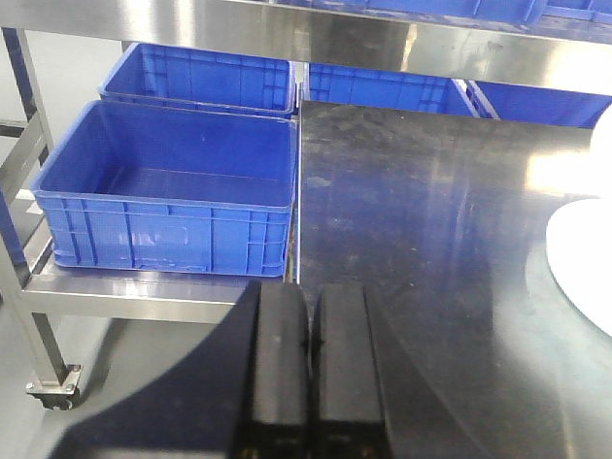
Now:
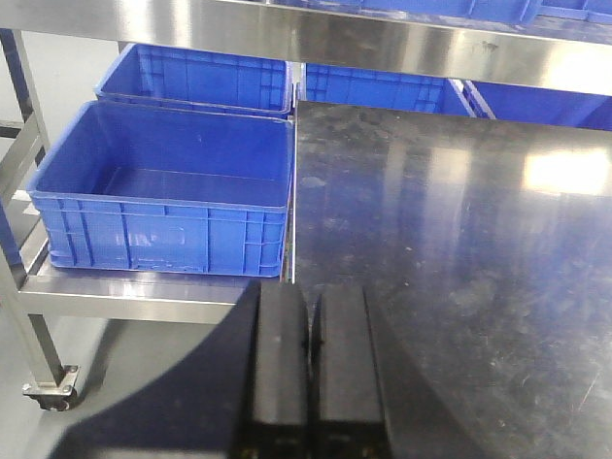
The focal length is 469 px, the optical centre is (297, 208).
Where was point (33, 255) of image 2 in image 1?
[37, 254]
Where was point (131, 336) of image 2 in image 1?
[134, 335]
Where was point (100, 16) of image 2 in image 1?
[105, 16]
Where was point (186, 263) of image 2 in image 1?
[189, 263]
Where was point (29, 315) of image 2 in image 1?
[33, 314]
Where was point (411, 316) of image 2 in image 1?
[416, 317]
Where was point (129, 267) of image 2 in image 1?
[132, 266]
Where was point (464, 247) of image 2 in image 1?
[469, 248]
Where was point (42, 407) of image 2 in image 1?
[45, 406]
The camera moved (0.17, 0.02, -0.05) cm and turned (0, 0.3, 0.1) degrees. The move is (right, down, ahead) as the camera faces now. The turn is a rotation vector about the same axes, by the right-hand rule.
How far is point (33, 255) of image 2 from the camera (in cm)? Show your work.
In image 1: (37, 254)
Lens distortion: small
Without the rotation = (37, 254) rotated by (0, -0.3, -0.1) degrees = (34, 255)
Shift in x = 34 - 33 = 1 px, too small to triangulate
Depth ≈ 86.0 cm
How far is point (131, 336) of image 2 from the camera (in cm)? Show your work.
In image 1: (134, 335)
Lens distortion: small
Without the rotation = (134, 335) rotated by (0, -0.3, -0.1) degrees = (131, 336)
Shift in x = 131 - 131 = 0 px, too small to triangulate
Depth ≈ 127.6 cm
